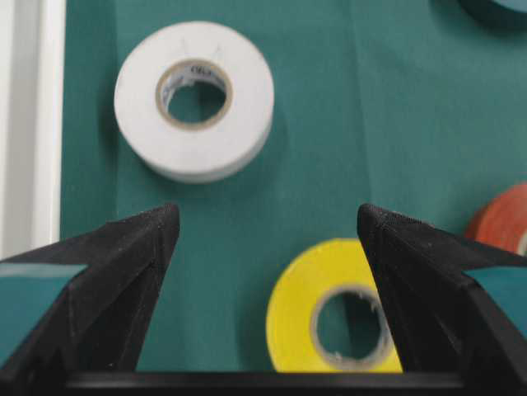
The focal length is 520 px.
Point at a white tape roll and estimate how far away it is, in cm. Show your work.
Location: (184, 54)
Edges: (139, 43), (253, 157)
Size in the image = √((253 - 139)² + (157 - 43)²) = 161 px
Actual size ≈ 7.8 cm
Distance = focal length · actual size / size in the image = 520 · 7.8 / 161 = 25.2 cm
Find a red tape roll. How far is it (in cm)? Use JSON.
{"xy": [498, 226], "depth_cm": 23.5}
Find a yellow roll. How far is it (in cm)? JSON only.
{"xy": [333, 267], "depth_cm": 22.9}
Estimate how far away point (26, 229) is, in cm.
25.0
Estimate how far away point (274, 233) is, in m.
0.251
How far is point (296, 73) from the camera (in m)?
0.271
